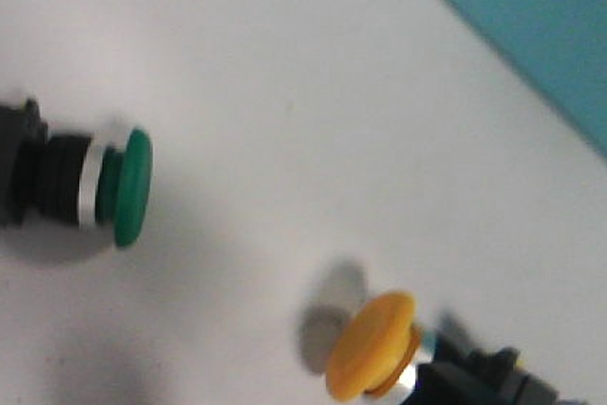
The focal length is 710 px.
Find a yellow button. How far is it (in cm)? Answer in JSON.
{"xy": [369, 352], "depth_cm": 19.7}
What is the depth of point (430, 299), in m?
0.237
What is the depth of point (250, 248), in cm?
23.7
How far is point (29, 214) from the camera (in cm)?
23.4
